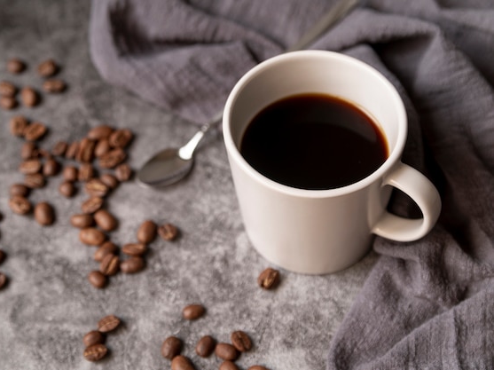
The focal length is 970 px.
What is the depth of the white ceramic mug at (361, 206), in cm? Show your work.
Endpoints: (273, 57), (353, 264)
True span ≈ 10.4 cm
Span in pixels = √((353 − 273)² + (264 − 57)²) = 222 px
Depth = focal length × true span ÷ span in pixels = 970 × 10.4 ÷ 222 = 45.4 cm
